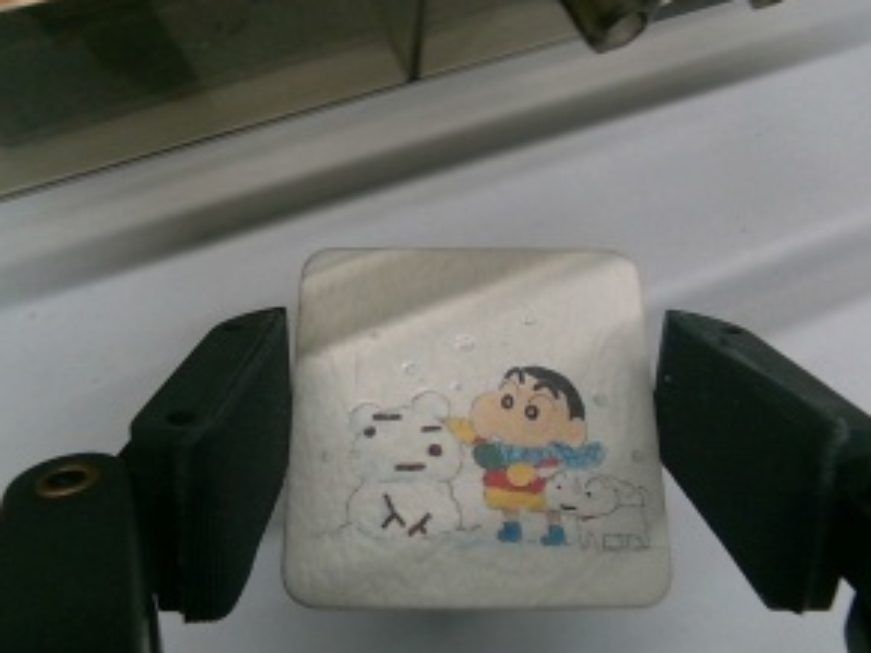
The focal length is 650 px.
Query: open gripper how much for the cartoon card at 472,475? Tell me briefly.
Result: About 5.4cm, judging by the image.
Query: Estimate the camera's range to the cartoon card at 472,475. Tell me briefly.
Result: I'd say 9.3cm.
